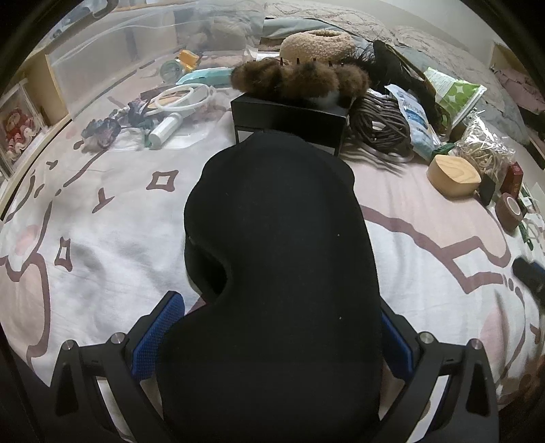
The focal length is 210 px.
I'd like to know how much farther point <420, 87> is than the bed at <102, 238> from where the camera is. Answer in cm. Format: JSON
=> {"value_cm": 5.9}
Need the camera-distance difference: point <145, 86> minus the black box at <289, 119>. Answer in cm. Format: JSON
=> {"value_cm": 15.9}
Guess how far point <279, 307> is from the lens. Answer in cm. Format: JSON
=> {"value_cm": 6.4}
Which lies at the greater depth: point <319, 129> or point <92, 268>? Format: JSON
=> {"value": "point <319, 129>"}
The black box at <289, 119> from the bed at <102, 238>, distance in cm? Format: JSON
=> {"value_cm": 16.3}
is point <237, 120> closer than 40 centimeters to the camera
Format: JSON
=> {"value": true}
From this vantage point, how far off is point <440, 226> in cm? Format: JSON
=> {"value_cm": 12.8}
